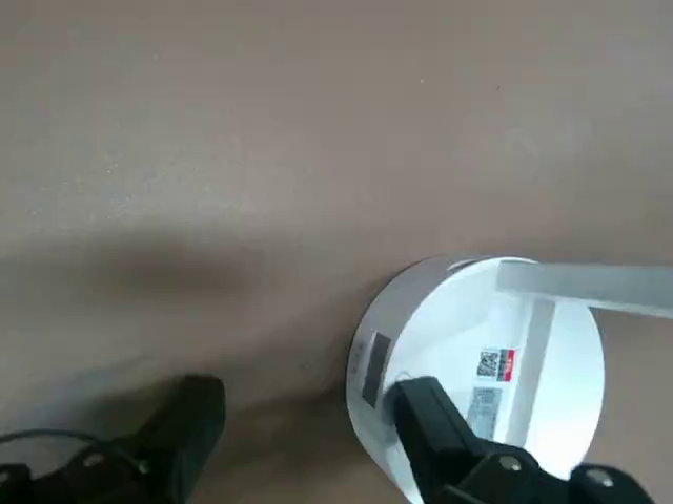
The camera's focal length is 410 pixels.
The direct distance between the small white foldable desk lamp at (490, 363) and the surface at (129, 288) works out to 153 mm.
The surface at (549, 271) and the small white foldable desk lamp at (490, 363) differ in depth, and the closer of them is the surface at (549, 271).
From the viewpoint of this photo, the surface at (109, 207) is 151 mm away.
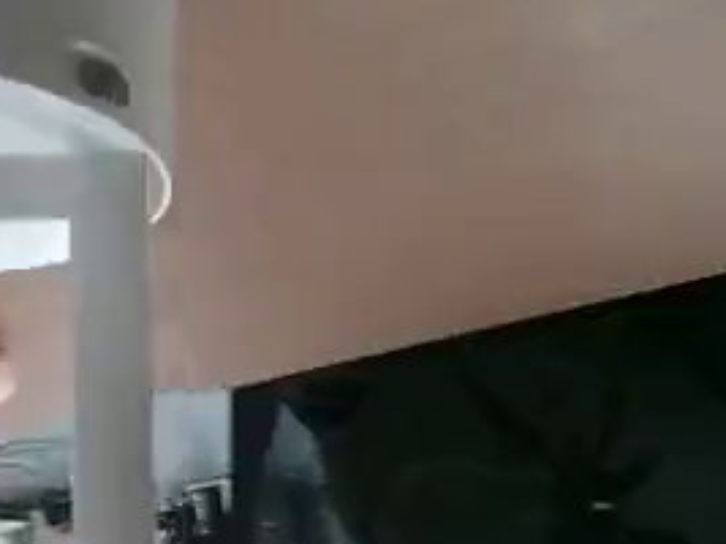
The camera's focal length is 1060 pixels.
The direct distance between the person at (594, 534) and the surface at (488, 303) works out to 263 mm.
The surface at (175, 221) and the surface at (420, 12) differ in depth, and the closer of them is the surface at (420, 12).
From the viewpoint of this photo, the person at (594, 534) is 744 mm away.
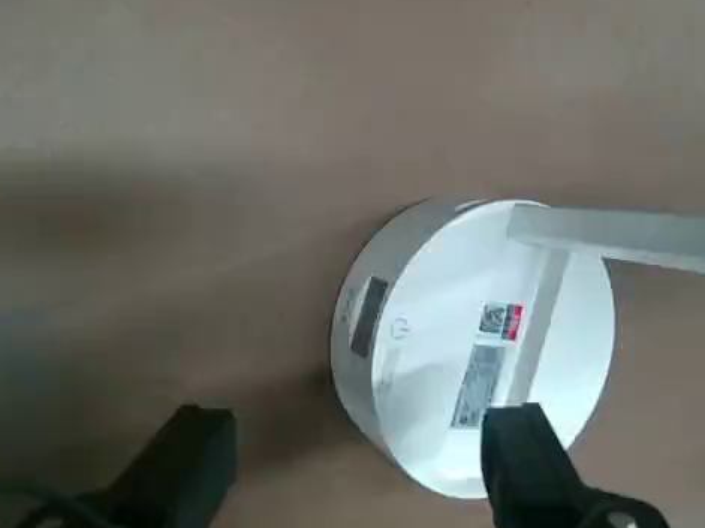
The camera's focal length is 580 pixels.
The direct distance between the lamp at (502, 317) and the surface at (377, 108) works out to 96 mm.
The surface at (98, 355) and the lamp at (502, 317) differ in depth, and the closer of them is the surface at (98, 355).
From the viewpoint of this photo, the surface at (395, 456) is 205 mm away.
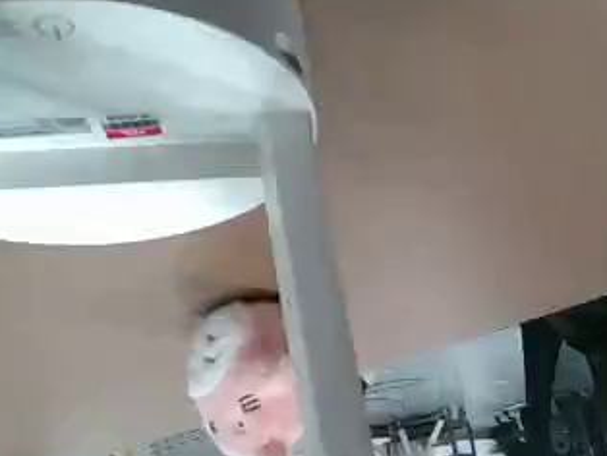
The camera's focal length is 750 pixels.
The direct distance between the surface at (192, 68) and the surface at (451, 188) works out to 189 mm.
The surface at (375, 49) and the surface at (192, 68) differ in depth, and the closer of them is the surface at (192, 68).
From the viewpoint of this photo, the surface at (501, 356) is 4336 mm away.
